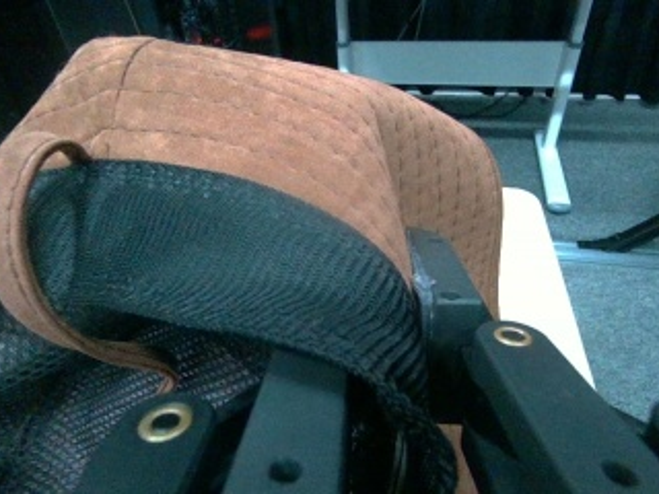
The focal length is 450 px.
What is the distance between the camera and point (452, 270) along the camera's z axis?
9.0cm

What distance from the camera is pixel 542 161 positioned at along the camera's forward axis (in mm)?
1546

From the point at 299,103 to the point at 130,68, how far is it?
39 mm

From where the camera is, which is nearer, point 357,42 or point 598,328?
point 598,328

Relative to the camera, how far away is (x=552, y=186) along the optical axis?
143.3 cm

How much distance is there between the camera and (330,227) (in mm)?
78

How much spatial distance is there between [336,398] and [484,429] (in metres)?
0.02

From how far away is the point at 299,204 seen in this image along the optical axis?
3.13 inches

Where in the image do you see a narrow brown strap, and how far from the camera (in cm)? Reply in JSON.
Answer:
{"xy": [19, 256], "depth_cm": 7.4}

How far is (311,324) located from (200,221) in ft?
0.09

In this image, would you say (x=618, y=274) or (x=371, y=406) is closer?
(x=371, y=406)

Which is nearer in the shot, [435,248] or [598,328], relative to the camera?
[435,248]

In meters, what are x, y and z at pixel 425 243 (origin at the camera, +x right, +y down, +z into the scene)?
(0.022, -0.001, 0.104)

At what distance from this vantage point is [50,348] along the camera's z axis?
0.08 metres

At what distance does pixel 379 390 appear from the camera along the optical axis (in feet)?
0.22

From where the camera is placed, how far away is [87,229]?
7.9 centimetres

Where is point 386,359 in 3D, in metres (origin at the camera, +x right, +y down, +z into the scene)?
(0.009, 0.017, 0.069)

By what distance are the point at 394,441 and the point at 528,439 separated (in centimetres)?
2.5
